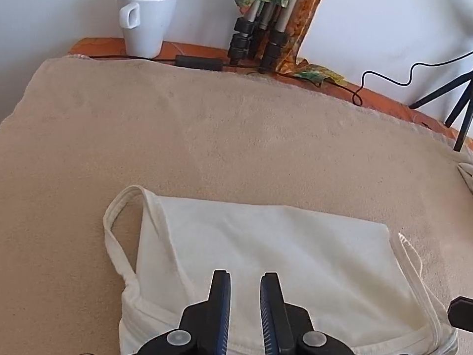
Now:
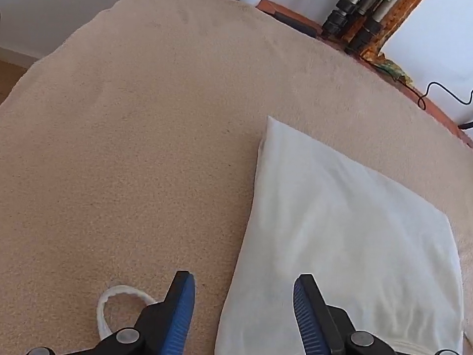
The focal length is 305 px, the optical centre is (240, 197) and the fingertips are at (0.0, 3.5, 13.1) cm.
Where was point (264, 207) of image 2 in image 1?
[149, 284]
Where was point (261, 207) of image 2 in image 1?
[147, 284]
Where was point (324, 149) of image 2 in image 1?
[210, 206]
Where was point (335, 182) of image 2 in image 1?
[224, 237]
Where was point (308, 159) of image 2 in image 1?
[189, 222]
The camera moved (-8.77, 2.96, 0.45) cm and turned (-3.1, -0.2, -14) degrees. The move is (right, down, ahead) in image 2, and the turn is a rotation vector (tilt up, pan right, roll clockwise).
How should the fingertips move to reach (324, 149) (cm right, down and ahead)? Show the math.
Match in image 1: (210, 206)
Lens distortion: small
Without the rotation = (210, 206) rotated by (3.1, 0.2, 14) degrees = (212, 182)
Parallax in x = 212 - 324 = -112 px
Pixels from centre = 212 - 240 = -28 px
Depth = (focal length * move right - pixels from centre * move ahead) / parallax = (305 * (-8.77) - (-28) * 0.45) / (-112) = (-2674.85 - (-12.6)) / (-112) = -2662.25 / (-112) = 23.8 cm
Right of the camera ≈ 6.8 cm
Down from the camera ≈ -3.9 cm
Offset = (right, down, depth) - fingertips = (6.8, -3.9, 23.8) - (0.0, 3.5, 13.1) = (6.8, -7.4, 10.7) cm
Would the fingertips close on that exact spot? no
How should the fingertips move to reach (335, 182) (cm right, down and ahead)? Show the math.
Match in image 1: (224, 237)
Lens distortion: small
Without the rotation = (224, 237) rotated by (3.1, 0.2, 14) degrees = (218, 216)
Parallax in x = 218 - 335 = -117 px
Pixels from centre = 218 - 240 = -22 px
Depth = (focal length * move right - pixels from centre * move ahead) / parallax = (305 * (-8.77) - (-22) * 0.45) / (-117) = (-2674.85 - (-9.9)) / (-117) = -2664.95 / (-117) = 22.8 cm
Right of the camera ≈ 7.3 cm
Down from the camera ≈ -1.2 cm
Offset = (right, down, depth) - fingertips = (7.3, -1.2, 22.8) - (0.0, 3.5, 13.1) = (7.3, -4.7, 9.7) cm
Would the fingertips close on that exact spot? no
